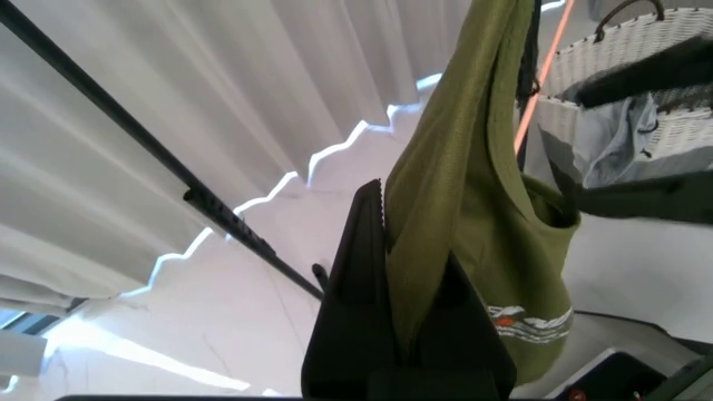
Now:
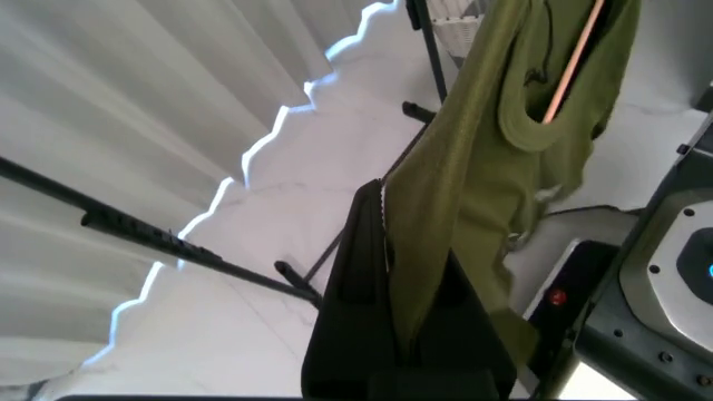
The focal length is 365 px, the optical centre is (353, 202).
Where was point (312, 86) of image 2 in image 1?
[395, 110]
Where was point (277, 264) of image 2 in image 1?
[315, 267]
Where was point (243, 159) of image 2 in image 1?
[312, 159]
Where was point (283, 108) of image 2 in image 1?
[362, 123]
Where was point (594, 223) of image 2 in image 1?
[637, 339]
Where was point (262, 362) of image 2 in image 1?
[274, 351]
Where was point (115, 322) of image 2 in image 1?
[157, 268]
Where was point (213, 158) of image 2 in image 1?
[286, 151]
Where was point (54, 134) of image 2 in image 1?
[166, 96]
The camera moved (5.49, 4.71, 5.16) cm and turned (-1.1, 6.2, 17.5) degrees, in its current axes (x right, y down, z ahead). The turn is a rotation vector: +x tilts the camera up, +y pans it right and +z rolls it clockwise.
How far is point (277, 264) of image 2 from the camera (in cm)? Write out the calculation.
Same point in image 1: (315, 267)
Lens distortion: small
Without the rotation = (315, 267) rotated by (1.1, -6.2, -17.5) degrees = (296, 275)
Disparity in x = 296 - 277 = 19 px
Pixels from centre = 296 - 353 = -57 px
Depth = (focal length * move right - pixels from centre * move ahead) / disparity = (365 * 5.49 - (-57) * 5.16) / 19 = (2003.85 - (-294.12)) / 19 = 2297.97 / 19 = 120.9 cm
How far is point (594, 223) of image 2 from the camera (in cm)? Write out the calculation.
Same point in image 1: (637, 339)
Lens distortion: small
Without the rotation = (637, 339) rotated by (1.1, -6.2, -17.5) degrees = (602, 243)
Disparity in y = 243 - 223 = 20 px
Pixels from centre = 243 - 202 = 41 px
Depth = (focal length * move down - pixels from centre * move ahead) / disparity = (365 * 4.71 - 41 * 5.16) / 20 = (1719.15 - 211.56) / 20 = 1507.59 / 20 = 75.4 cm
